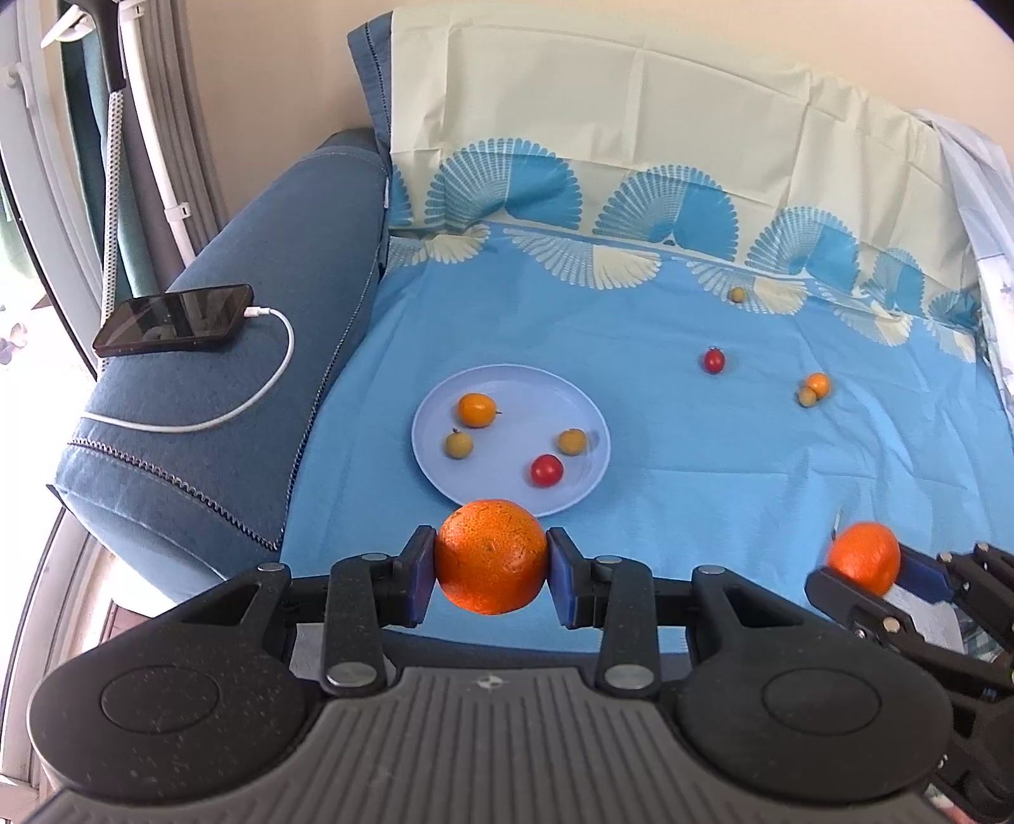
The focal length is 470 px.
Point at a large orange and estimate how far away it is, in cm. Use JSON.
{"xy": [491, 556], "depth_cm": 12.0}
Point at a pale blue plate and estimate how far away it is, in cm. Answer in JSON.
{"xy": [537, 404], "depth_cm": 49.1}
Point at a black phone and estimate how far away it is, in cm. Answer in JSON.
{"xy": [195, 319], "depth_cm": 32.4}
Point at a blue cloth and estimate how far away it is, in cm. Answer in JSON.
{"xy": [734, 476], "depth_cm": 44.9}
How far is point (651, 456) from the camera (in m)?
0.47
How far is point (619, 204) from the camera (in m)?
0.68
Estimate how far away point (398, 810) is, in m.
0.04
